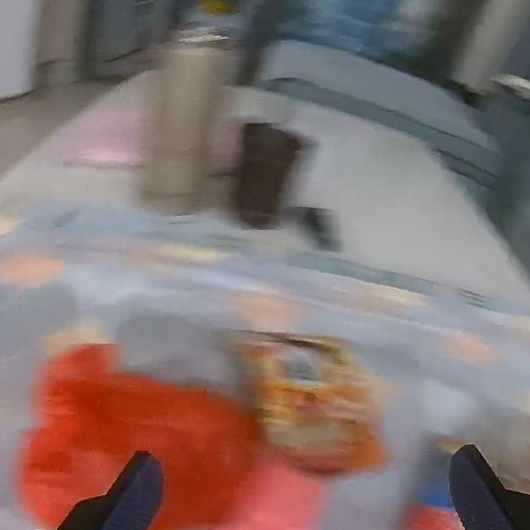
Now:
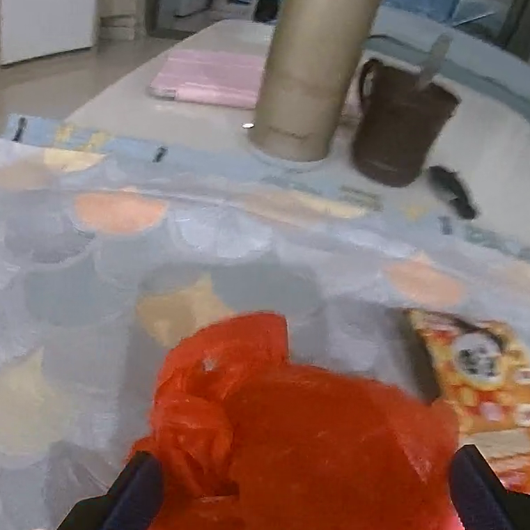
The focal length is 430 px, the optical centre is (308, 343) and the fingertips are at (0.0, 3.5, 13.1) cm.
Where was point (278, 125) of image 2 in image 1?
[158, 185]
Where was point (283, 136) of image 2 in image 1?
[162, 195]
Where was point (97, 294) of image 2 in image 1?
[14, 333]
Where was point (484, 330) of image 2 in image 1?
[315, 345]
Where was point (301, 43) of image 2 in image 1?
[169, 116]
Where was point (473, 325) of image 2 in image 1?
[304, 341]
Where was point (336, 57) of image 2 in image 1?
[198, 125]
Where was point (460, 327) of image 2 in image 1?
[290, 343]
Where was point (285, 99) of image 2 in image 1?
[161, 164]
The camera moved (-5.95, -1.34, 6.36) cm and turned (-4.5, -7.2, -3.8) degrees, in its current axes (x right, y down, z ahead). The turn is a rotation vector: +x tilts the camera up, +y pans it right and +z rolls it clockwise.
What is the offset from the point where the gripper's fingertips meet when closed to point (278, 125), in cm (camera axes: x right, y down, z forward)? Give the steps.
Match in image 1: (158, 185)
Lens distortion: too large to triangulate
Depth ≈ 30.1 cm
Right of the camera ≈ -2.3 cm
Down from the camera ≈ -16.8 cm
From the fingertips = (right, down, depth) - fingertips = (-2.3, -16.8, 30.1) - (0.0, 3.5, 13.1) = (-2.3, -20.3, 17.0) cm
Would the fingertips close on that exact spot? no
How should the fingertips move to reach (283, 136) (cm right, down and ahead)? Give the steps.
Match in image 1: (162, 195)
Lens distortion: too large to triangulate
Depth ≈ 30.7 cm
Right of the camera ≈ -2.0 cm
Down from the camera ≈ -16.1 cm
From the fingertips = (right, down, depth) - fingertips = (-2.0, -16.1, 30.7) - (0.0, 3.5, 13.1) = (-2.0, -19.6, 17.6) cm
Would the fingertips close on that exact spot? no
